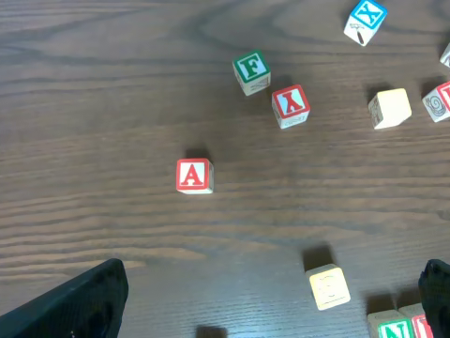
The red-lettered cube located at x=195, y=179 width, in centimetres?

3.4 cm.

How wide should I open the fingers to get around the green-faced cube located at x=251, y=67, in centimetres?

3.4 cm.

